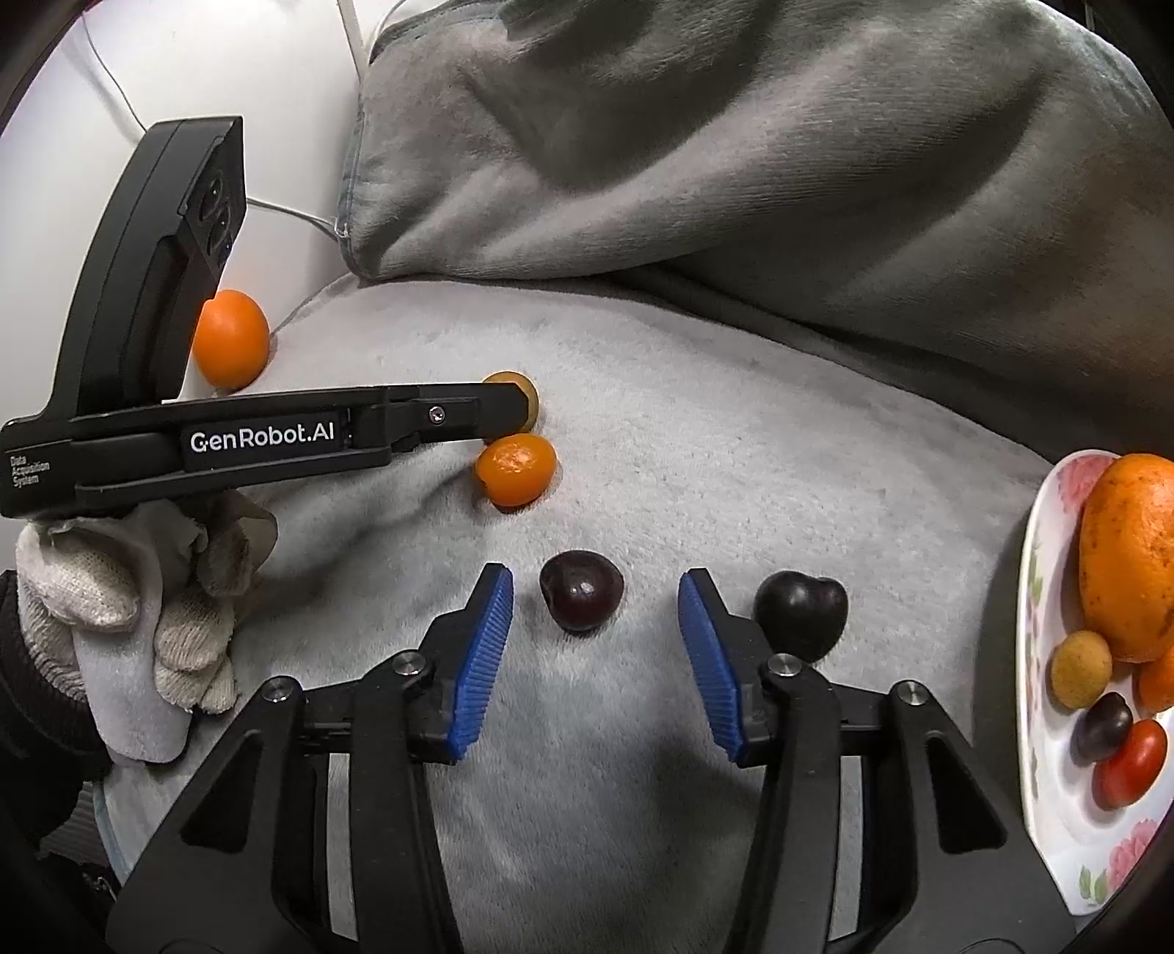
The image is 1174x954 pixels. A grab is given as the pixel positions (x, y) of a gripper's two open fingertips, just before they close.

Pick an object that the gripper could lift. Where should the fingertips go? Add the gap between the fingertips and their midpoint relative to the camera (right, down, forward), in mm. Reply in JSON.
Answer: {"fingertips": [[515, 623], [652, 564]], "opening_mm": 45, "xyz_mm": [-2, 39, 131]}

